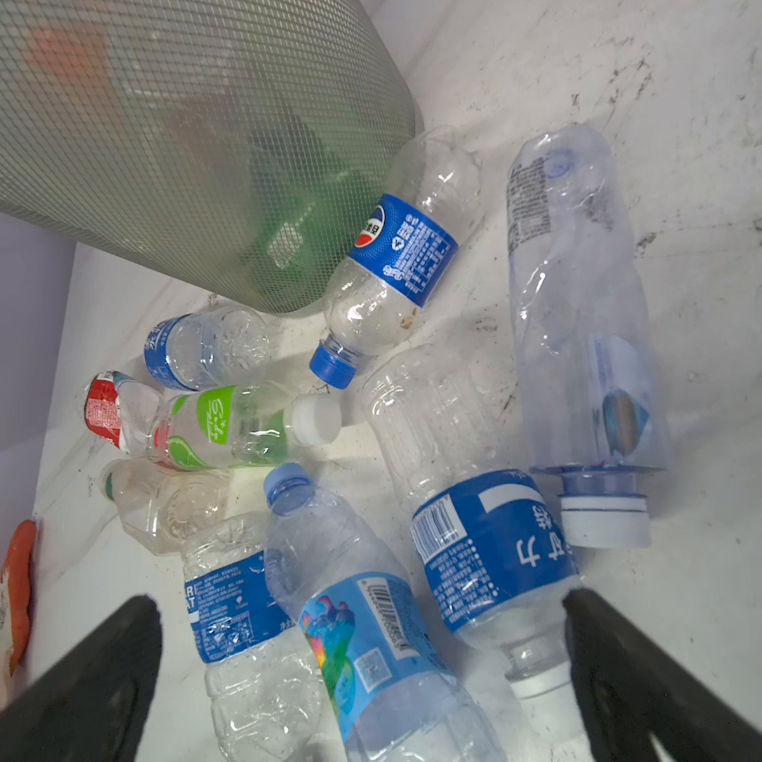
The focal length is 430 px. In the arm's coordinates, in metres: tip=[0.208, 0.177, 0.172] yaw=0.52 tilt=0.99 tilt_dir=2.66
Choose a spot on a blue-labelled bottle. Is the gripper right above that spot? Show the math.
Blue-labelled bottle: at (493, 548)
Where the gripper would land: (509, 570)
Error right in the image ≈ -0.006 m
Error up in the image ≈ 0.008 m
Image right, in the arm's axes = (cos(yaw), sin(yaw)) = (cos(0.52), sin(0.52)) = (0.868, 0.497)
Image up, in the arm's axes = (-sin(yaw), cos(yaw)) = (-0.497, 0.868)
Move = error right × image right + error up × image up = -0.006 × (0.868, 0.497) + 0.008 × (-0.497, 0.868) = (-0.009, 0.004) m
Target = tip + move = (0.208, 0.177) + (-0.009, 0.004) = (0.199, 0.181) m
Distance to move = √((-0.009)² + 0.004²) = 0.010 m
Lined up (within 0.02 m)? 0.010 < 0.02, so yes
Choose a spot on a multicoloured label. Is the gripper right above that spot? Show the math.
Multicoloured label: at (361, 634)
Where the gripper would land: (509, 570)
Error right in the image ≈ -0.061 m
Error up in the image ≈ -0.026 m
Image right, in the arm's axes = (cos(yaw), sin(yaw)) = (cos(0.52), sin(0.52)) = (0.868, 0.497)
Image up, in the arm's axes = (-sin(yaw), cos(yaw)) = (-0.497, 0.868)
Move = error right × image right + error up × image up = -0.061 × (0.868, 0.497) + (-0.026) × (-0.497, 0.868) = (-0.040, -0.053) m
Target = tip + move = (0.208, 0.177) + (-0.040, -0.053) = (0.168, 0.124) m
Distance to move = √((-0.040)² + (-0.053)²) = 0.066 m
Lined up (within 0.02 m)? 0.066 ≥ 0.02, so no
